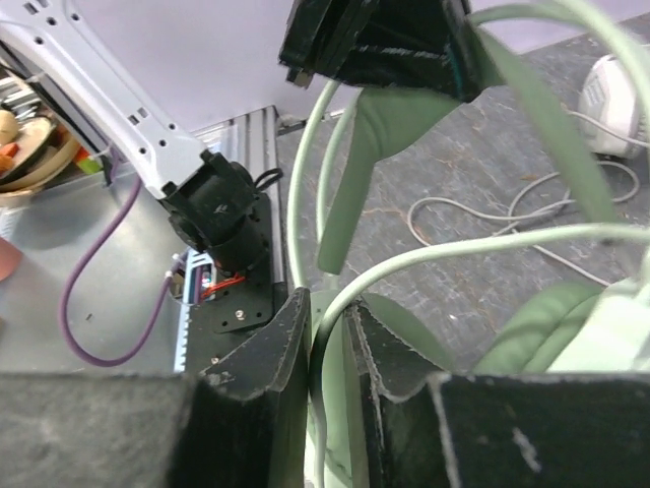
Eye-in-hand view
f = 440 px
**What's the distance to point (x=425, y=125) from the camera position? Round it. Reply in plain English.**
Roughly 0.23 meters.

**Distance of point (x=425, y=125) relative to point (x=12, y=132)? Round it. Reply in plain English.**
Close to 0.80 meters.

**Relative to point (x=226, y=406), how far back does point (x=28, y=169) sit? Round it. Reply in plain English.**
I'd say 0.67 meters.

